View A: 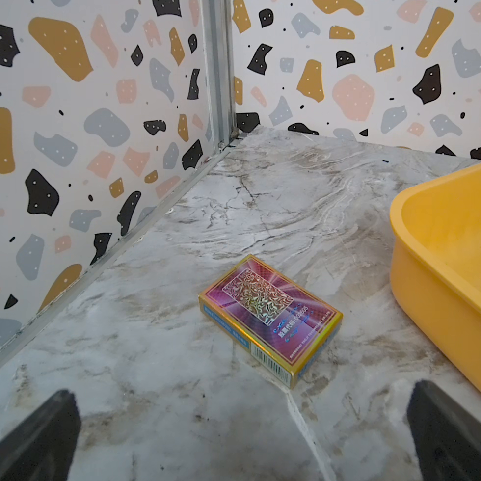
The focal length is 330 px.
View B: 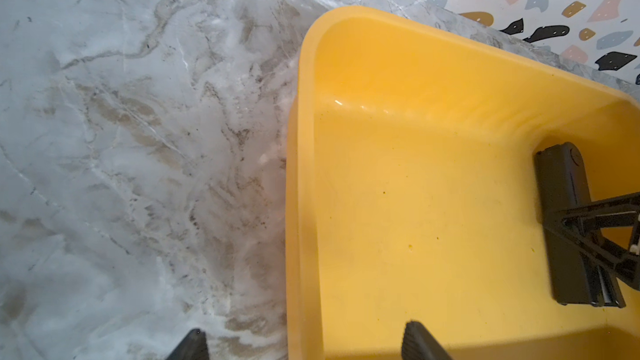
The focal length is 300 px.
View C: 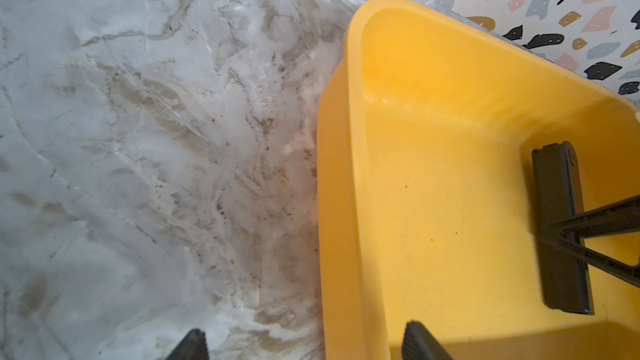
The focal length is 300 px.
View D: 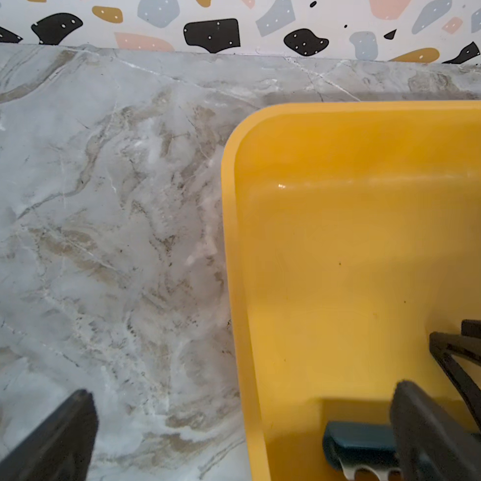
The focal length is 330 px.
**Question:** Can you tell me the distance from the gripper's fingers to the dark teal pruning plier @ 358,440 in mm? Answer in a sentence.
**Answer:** The distance from the fingertips to the dark teal pruning plier @ 358,440 is 125 millimeters.

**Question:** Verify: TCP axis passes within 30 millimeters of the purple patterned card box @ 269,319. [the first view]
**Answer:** no

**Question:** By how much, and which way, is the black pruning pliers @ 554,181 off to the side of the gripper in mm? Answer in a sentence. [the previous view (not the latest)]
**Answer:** Measured sideways from the fingers, the position of the black pruning pliers @ 554,181 is 218 millimeters right.

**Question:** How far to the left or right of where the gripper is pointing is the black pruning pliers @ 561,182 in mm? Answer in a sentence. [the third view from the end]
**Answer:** The side offset from the fingertips to the black pruning pliers @ 561,182 works out to 229 millimeters right.

